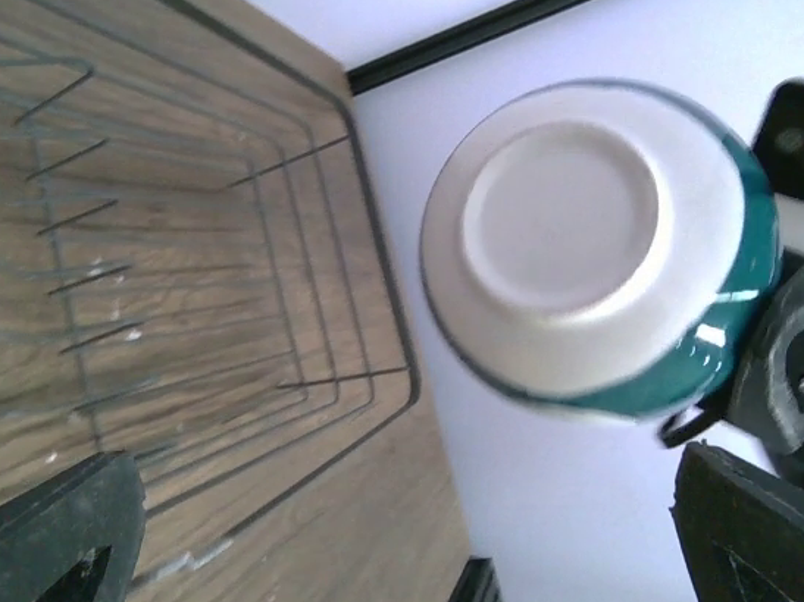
Pushing the mug rightward: does that bring it nearer the image centre? Answer: No
Which side, right or left, should the arm veer to avoid clipping the mug? Answer: Left
